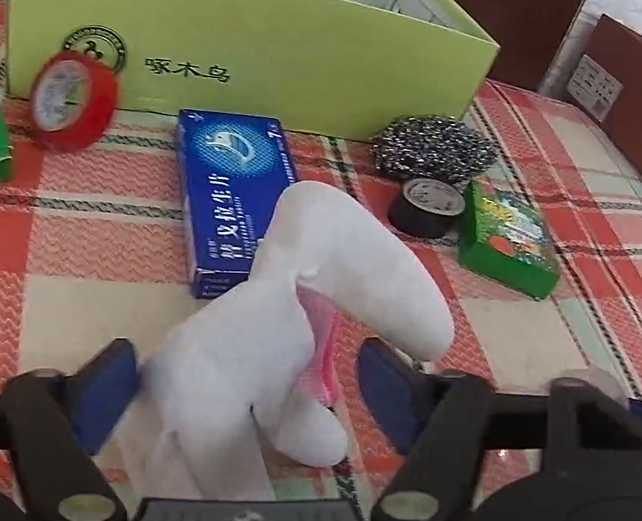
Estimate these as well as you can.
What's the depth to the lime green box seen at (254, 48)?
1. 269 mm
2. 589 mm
1.

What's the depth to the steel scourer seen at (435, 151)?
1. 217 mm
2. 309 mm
2.

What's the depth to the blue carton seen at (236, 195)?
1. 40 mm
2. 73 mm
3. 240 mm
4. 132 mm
3.

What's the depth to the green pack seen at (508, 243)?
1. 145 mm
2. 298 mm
2.

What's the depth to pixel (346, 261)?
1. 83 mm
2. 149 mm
2.

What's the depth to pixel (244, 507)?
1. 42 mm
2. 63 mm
2.

